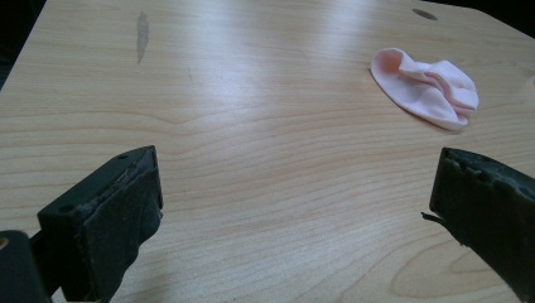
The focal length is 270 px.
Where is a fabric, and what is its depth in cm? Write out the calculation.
Position in the image: (432, 90)
Edge pixels: (374, 59), (476, 110)
Size in the image = sqrt((476 - 374)^2 + (110 - 59)^2) = 114 px
True size: about 9.9 cm
Depth = focal length * true size / size in the image = 270 * 9.9 / 114 = 23.4 cm
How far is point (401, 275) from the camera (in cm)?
12.7
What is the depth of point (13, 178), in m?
0.118
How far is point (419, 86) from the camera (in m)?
0.240
